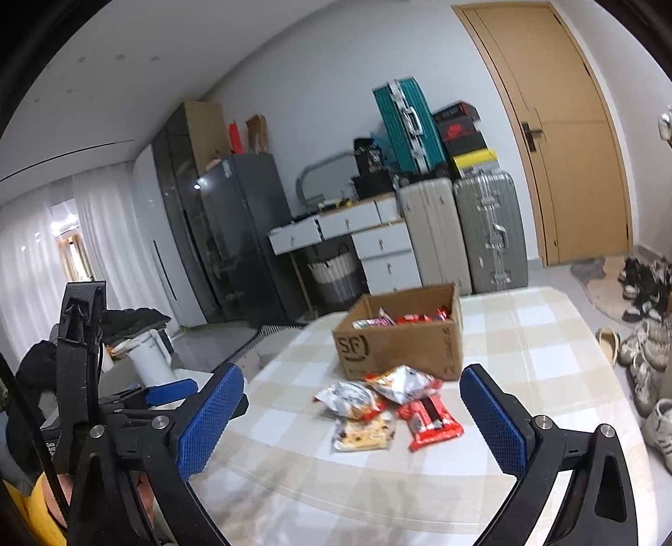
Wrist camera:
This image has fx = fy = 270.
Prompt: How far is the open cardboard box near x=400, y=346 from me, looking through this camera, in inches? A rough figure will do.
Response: about 15 in

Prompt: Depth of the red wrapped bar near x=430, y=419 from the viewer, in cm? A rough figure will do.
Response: about 28 cm

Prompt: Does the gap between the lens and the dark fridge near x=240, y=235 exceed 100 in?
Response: no

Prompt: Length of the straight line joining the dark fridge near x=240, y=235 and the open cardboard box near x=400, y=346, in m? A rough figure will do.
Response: about 1.98 m

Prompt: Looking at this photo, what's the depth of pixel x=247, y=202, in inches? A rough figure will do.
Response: about 78 in

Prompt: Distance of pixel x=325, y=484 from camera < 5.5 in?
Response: no

